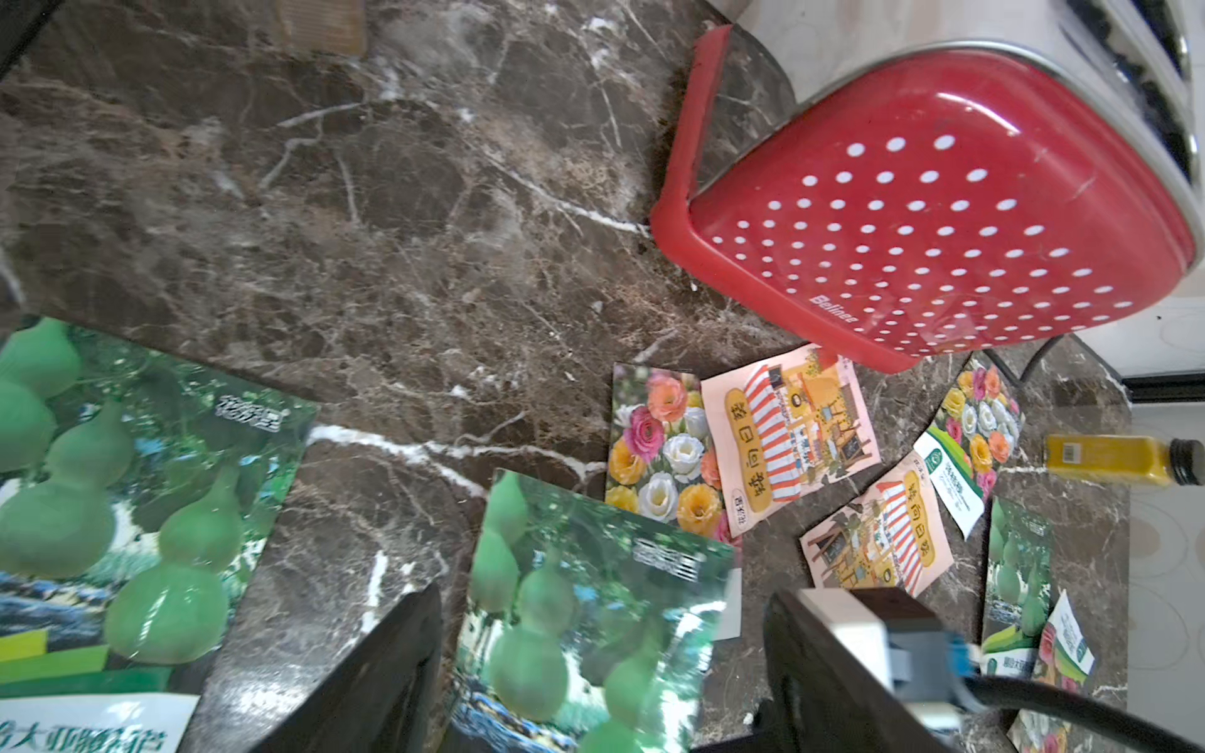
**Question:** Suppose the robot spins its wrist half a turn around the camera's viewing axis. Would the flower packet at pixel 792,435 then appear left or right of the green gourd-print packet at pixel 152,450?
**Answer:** left

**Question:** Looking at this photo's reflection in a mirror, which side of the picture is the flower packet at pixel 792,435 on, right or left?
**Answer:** left

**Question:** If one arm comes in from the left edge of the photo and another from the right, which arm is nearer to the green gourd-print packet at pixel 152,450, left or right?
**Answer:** left

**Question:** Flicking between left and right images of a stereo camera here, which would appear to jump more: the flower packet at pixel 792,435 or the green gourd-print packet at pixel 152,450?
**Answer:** the green gourd-print packet

